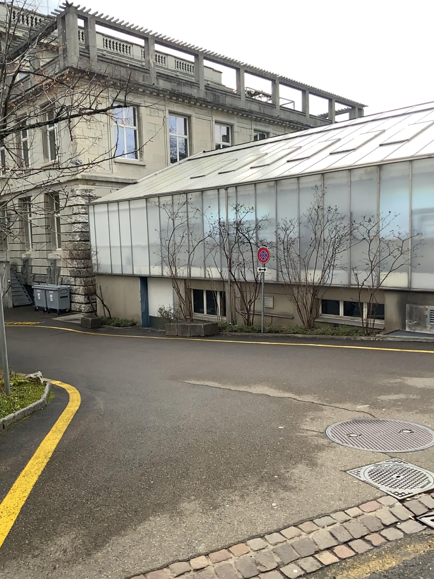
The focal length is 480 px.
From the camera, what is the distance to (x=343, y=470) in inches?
137

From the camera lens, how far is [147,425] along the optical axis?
4.70 metres

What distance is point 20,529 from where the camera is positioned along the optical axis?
9.23ft

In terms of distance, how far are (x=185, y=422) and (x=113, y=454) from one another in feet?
3.22

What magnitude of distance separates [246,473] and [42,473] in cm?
152

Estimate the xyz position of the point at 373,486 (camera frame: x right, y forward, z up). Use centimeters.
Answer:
(104, 319, -135)

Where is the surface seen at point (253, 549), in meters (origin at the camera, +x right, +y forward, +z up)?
(0.20, 2.55, -1.41)

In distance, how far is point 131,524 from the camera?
2811 mm

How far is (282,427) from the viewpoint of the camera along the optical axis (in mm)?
4484

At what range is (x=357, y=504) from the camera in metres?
3.00

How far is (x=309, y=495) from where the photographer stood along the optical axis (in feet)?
10.2

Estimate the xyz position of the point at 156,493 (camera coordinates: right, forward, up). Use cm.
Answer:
(-40, 320, -140)

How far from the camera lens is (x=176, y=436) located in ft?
14.3

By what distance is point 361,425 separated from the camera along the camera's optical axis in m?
4.46
